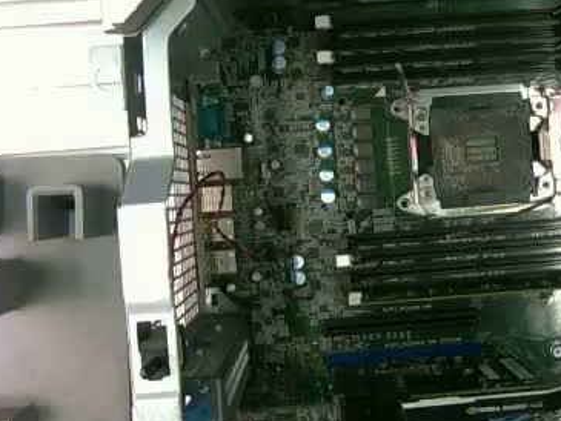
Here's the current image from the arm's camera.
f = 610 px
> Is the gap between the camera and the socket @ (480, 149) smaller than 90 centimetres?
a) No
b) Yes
b
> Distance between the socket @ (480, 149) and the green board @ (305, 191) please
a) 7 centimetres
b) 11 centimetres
b
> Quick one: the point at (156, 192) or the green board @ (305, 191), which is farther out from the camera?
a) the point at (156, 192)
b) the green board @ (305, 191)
b
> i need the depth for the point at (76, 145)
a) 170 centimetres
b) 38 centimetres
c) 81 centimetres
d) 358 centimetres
b
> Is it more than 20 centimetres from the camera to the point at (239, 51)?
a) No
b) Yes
b
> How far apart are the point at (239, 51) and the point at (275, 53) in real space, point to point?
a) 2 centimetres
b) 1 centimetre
a
